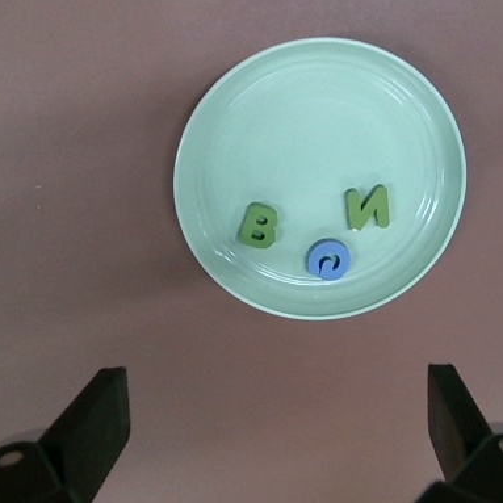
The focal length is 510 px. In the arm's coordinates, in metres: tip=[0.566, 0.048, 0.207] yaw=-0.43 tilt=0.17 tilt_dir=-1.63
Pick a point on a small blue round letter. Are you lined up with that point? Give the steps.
Small blue round letter: pixel (328, 259)
Where the gripper would land: (274, 194)
Offset right in the image ≈ 0.039 m
Offset up in the image ≈ -0.051 m
Image right, in the arm's axes = (cos(yaw), sin(yaw)) = (cos(-0.43), sin(-0.43)) = (0.909, -0.417)
Image up, in the arm's axes = (-sin(yaw), cos(yaw)) = (0.417, 0.909)
Move = offset right × image right + offset up × image up = 0.039 × (0.909, -0.417) + (-0.051) × (0.417, 0.909) = (0.014, -0.063) m
Goal = tip + move = (0.566, 0.048) + (0.014, -0.063) = (0.580, -0.015) m
Distance to move = √(0.014² + (-0.063)²) = 0.065 m
Lined up (within 0.02 m)? 0.065 ≥ 0.02, so no
